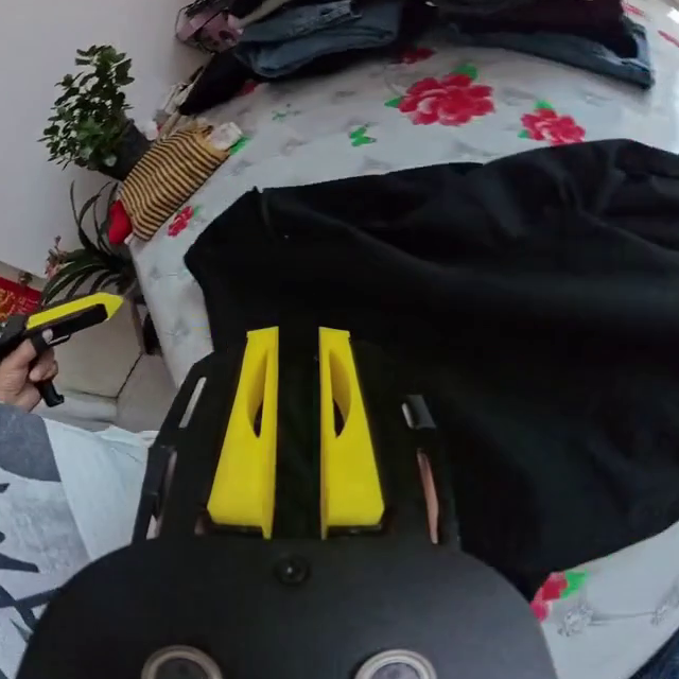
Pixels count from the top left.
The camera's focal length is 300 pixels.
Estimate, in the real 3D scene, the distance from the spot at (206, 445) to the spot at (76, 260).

134.3 cm.

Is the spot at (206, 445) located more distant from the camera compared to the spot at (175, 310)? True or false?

False.

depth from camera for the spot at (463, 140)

29.8 cm.

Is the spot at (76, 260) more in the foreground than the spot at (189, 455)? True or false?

False.

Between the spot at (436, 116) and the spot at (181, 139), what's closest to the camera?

The spot at (436, 116).

